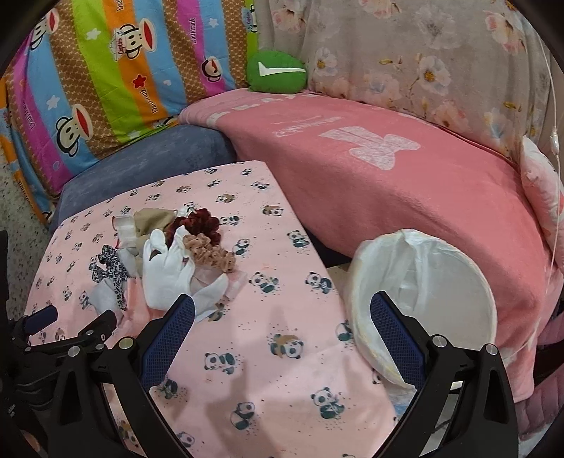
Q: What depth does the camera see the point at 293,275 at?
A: 27.9 centimeters.
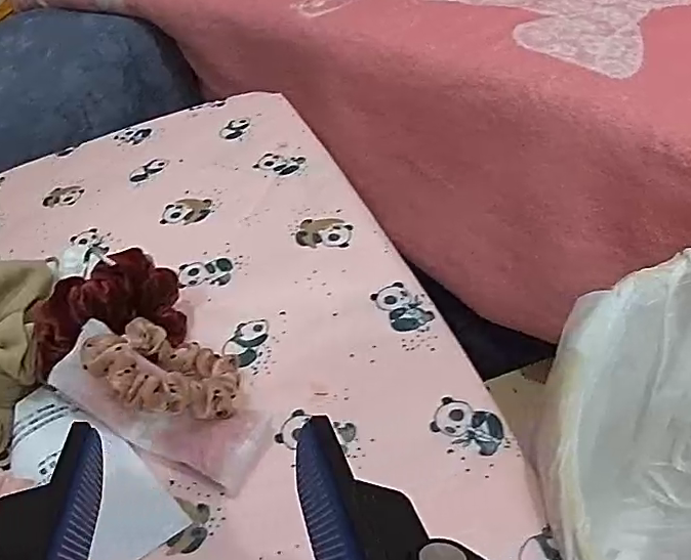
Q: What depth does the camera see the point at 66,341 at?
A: 27.6 centimeters.
